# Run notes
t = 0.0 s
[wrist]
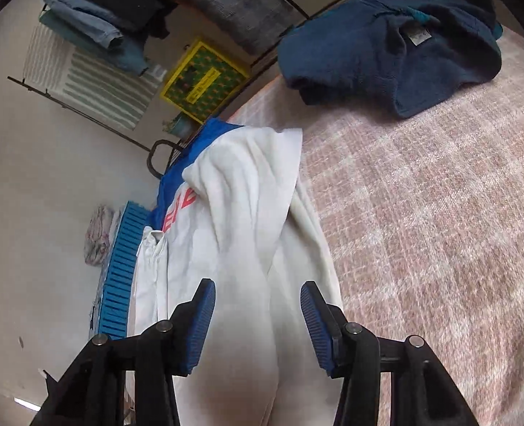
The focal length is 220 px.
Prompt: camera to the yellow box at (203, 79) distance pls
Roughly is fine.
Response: 819 mm

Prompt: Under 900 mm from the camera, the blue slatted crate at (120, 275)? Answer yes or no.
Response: no

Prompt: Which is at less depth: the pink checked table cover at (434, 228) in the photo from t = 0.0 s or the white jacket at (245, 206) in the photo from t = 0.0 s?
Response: the pink checked table cover

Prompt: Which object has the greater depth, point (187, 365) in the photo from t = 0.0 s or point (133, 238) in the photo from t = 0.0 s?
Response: point (133, 238) in the photo from t = 0.0 s

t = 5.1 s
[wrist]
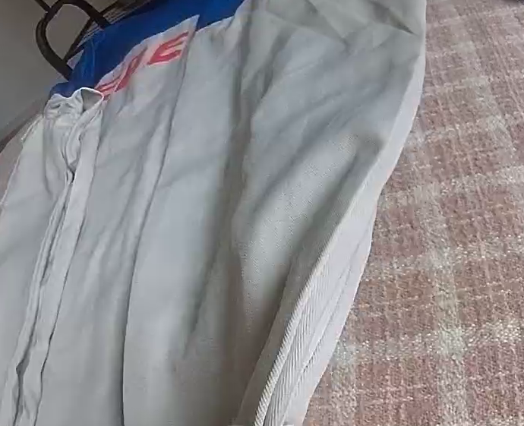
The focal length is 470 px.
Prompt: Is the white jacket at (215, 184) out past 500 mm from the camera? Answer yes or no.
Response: no

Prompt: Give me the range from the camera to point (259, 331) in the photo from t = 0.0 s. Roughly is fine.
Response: 156 mm

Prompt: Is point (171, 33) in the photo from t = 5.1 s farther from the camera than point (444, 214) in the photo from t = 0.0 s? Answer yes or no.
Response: yes

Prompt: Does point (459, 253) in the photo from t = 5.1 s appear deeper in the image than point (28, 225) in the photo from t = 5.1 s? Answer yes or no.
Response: no

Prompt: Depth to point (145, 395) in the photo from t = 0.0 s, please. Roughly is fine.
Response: 40 mm

